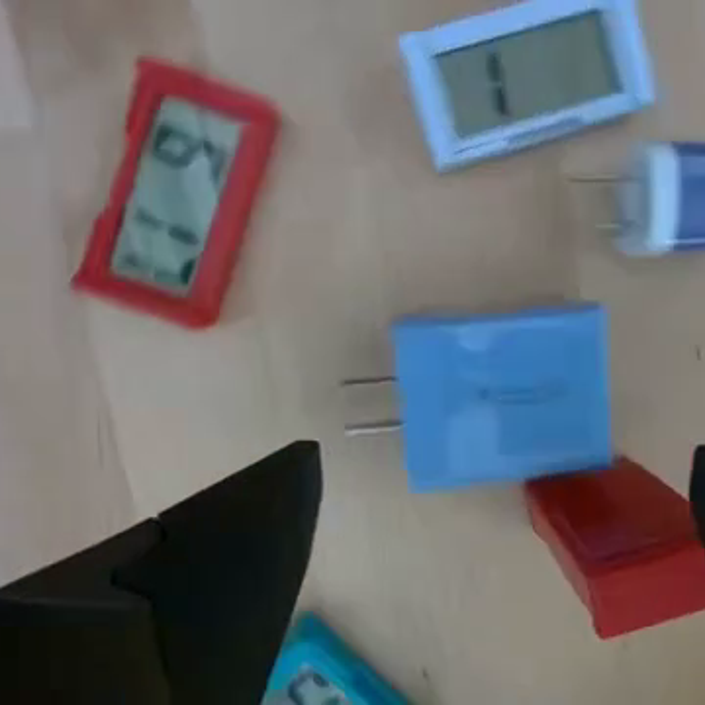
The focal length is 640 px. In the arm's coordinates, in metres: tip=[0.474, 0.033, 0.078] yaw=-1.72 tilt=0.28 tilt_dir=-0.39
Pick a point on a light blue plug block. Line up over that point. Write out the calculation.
Light blue plug block: pixel (496, 392)
Spot straight below the gripper: (471, 419)
Error right in the image ≈ 0.006 m
Error up in the image ≈ 0.007 m
Image right, in the arm's axes = (cos(yaw), sin(yaw)) = (cos(-1.72), sin(-1.72)) = (-0.149, -0.989)
Image up, in the arm's axes = (-sin(yaw), cos(yaw)) = (0.989, -0.149)
Move = error right × image right + error up × image up = 0.006 × (-0.149, -0.989) + 0.007 × (0.989, -0.149) = (0.006, -0.007) m
New position = tip + move = (0.474, 0.033) + (0.006, -0.007) = (0.480, 0.026) m
Length of the move = √(0.006² + (-0.007)²) = 0.009 m
Lined up to begin with (within 0.02 m)? 0.009 < 0.02, so yes
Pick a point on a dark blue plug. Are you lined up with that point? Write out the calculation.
Dark blue plug: pixel (704, 196)
Spot straight below the gripper: (471, 419)
Error right in the image ≈ 0.058 m
Error up in the image ≈ 0.055 m
Image right, in the arm's axes = (cos(yaw), sin(yaw)) = (cos(-1.72), sin(-1.72)) = (-0.149, -0.989)
Image up, in the arm's axes = (-sin(yaw), cos(yaw)) = (0.989, -0.149)
Move = error right × image right + error up × image up = 0.058 × (-0.149, -0.989) + 0.055 × (0.989, -0.149) = (0.046, -0.066) m
New position = tip + move = (0.474, 0.033) + (0.046, -0.066) = (0.520, -0.033) m
Length of the move = √(0.046² + (-0.066)²) = 0.080 m
Lined up (within 0.02 m)? 0.080 ≥ 0.02, so no
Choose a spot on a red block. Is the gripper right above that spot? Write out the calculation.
Red block: pixel (623, 549)
Spot straight below the gripper: (471, 419)
Error right in the image ≈ 0.031 m
Error up in the image ≈ -0.027 m
Image right, in the arm's axes = (cos(yaw), sin(yaw)) = (cos(-1.72), sin(-1.72)) = (-0.149, -0.989)
Image up, in the arm's axes = (-sin(yaw), cos(yaw)) = (0.989, -0.149)
Move = error right × image right + error up × image up = 0.031 × (-0.149, -0.989) + (-0.027) × (0.989, -0.149) = (-0.031, -0.027) m
New position = tip + move = (0.474, 0.033) + (-0.031, -0.027) = (0.443, 0.006) m
Length of the move = √((-0.031)² + (-0.027)²) = 0.041 m
Lined up (within 0.02 m)? 0.041 ≥ 0.02, so no
